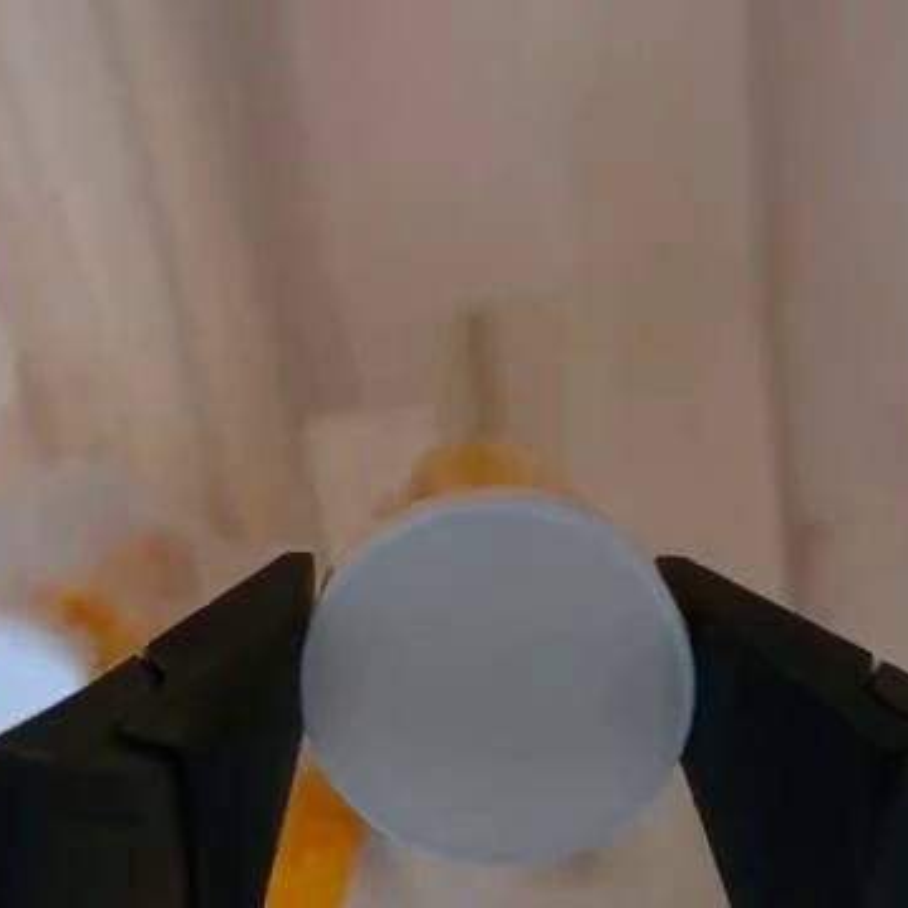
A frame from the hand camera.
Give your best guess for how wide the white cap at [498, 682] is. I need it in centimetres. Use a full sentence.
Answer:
Measured across, the white cap at [498, 682] comes to 4.2 centimetres.
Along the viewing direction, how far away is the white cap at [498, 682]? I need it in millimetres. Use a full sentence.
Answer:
The camera sees the white cap at [498, 682] at a depth of 91 millimetres.
